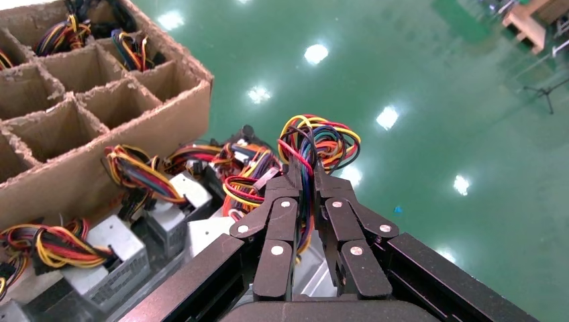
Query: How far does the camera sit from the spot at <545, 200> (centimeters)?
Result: 257.7 cm, roughly.
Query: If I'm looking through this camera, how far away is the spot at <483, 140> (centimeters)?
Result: 267.5 cm.
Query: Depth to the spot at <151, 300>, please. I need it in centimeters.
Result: Its depth is about 7.2 cm.
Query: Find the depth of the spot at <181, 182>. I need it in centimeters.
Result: 45.7 cm or so.
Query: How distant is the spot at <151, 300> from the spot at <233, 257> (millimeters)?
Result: Around 25 mm.
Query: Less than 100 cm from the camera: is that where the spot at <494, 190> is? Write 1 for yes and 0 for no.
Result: 0
